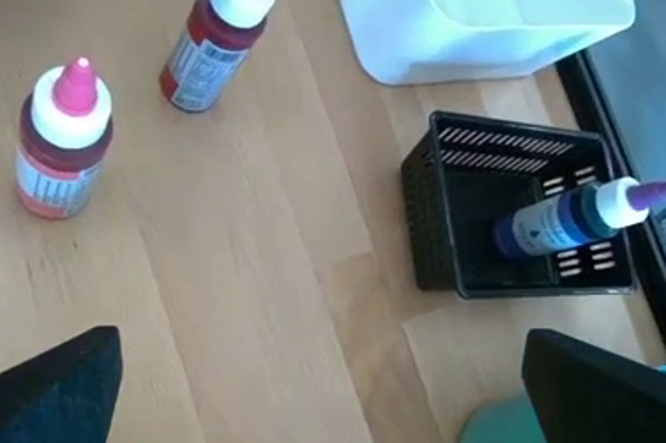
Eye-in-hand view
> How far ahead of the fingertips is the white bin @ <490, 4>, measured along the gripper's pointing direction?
Approx. 40.6 cm.
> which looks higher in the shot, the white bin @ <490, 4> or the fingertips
In the shot, the white bin @ <490, 4> appears higher than the fingertips.
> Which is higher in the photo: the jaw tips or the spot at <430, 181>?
The spot at <430, 181> is higher in the photo.
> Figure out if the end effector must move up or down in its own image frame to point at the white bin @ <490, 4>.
It's up.
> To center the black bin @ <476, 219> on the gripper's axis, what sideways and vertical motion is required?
Shift 13.0 cm right and 6.2 cm down.
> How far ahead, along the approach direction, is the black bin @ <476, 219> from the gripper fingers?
Estimated 29.2 cm.
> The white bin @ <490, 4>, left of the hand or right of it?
From what I can see, right.
